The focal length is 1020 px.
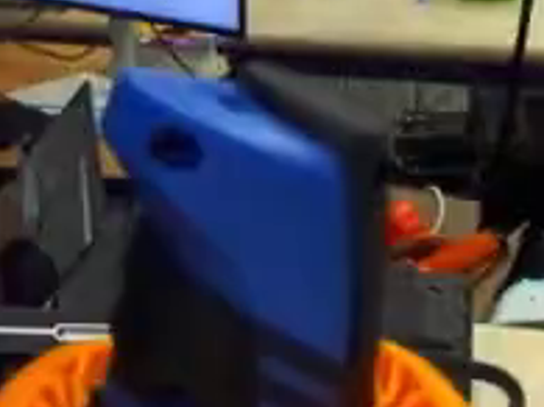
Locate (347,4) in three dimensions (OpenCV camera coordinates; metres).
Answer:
(0.187, -0.504, 2.682)

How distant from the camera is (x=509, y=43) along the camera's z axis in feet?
7.778

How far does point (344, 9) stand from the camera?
2617 mm

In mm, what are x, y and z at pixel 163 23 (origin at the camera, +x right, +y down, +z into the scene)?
(-180, -292, 1696)

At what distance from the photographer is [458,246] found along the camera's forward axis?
1.234 meters

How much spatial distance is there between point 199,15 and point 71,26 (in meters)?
0.732

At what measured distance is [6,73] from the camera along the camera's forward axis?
6.655ft

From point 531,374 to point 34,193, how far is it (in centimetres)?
44.7

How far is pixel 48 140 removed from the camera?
2.934 ft

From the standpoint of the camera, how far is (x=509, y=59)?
91.84 inches

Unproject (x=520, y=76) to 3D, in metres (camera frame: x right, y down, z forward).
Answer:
(0.538, -0.273, 2.307)

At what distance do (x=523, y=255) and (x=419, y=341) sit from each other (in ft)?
1.681

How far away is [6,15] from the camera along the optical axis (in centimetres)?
238.6

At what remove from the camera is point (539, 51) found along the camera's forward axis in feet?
7.739

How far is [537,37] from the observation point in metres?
2.427
